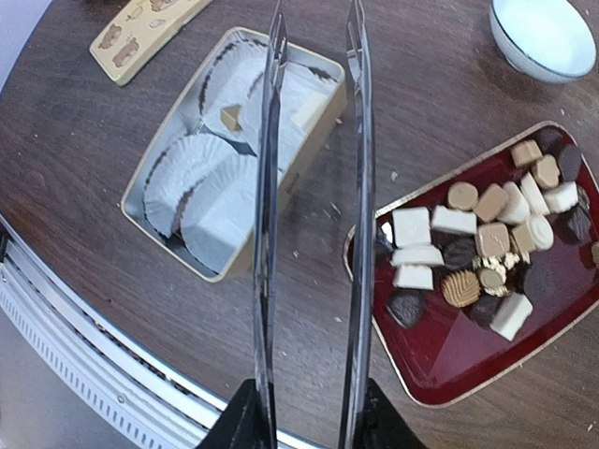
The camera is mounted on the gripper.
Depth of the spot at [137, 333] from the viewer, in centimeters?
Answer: 28.1
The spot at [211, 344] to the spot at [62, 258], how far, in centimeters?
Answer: 22.3
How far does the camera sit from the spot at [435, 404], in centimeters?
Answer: 21.2
